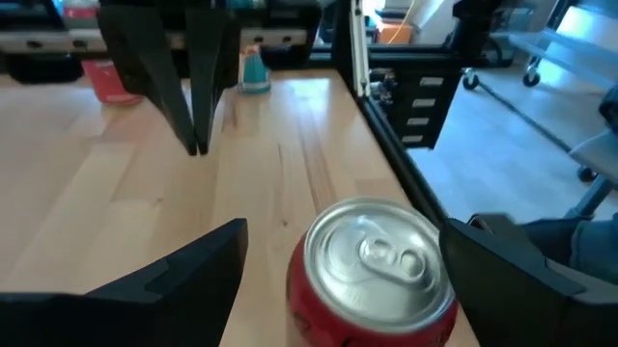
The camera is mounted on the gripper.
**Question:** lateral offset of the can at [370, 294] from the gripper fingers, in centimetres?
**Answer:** Right by 0.9 cm.

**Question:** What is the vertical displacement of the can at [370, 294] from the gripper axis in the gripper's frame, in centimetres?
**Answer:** Down by 1.6 cm.

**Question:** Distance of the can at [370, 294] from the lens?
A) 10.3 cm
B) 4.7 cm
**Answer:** A

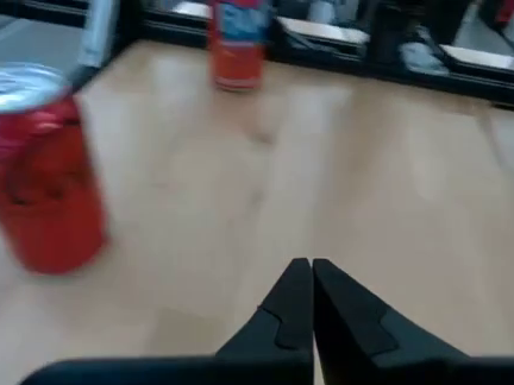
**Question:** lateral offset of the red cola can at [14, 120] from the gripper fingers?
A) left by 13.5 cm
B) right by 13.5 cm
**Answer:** A

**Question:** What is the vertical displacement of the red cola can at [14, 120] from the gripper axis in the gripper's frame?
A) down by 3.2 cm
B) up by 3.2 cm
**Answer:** B

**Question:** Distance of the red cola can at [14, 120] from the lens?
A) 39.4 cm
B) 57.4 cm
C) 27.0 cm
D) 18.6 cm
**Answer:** D

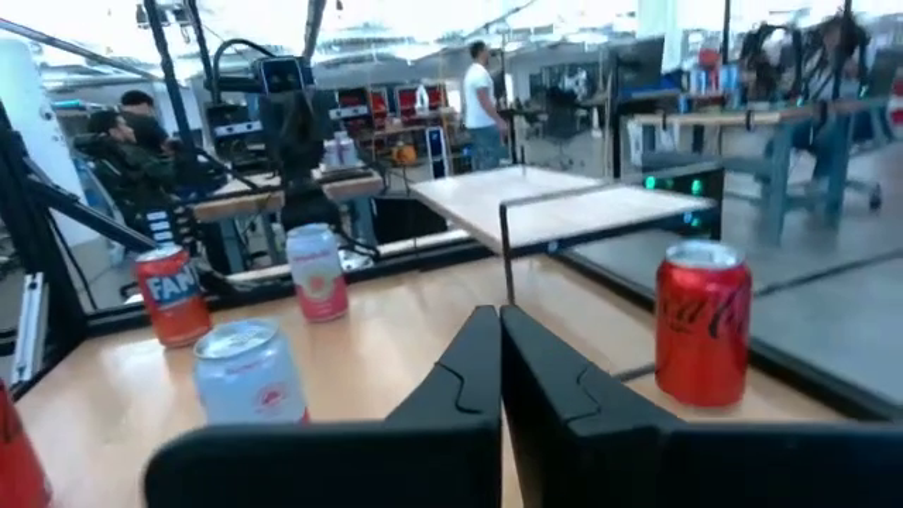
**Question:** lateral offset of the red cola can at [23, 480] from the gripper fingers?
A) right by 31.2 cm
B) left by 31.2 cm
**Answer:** B

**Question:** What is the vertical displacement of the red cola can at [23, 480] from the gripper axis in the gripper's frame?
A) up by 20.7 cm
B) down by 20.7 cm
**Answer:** B

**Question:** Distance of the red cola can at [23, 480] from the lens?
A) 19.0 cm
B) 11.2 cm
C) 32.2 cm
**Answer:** C

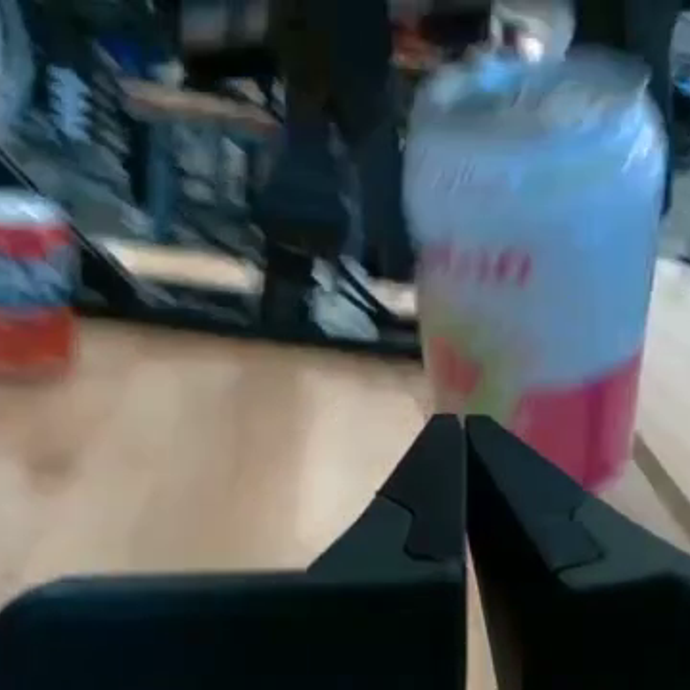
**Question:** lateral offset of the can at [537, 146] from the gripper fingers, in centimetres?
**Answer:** Right by 2.0 cm.

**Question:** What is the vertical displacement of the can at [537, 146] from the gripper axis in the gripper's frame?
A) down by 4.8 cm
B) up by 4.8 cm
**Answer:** B

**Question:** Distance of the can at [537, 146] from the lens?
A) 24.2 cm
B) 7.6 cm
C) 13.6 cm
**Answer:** C

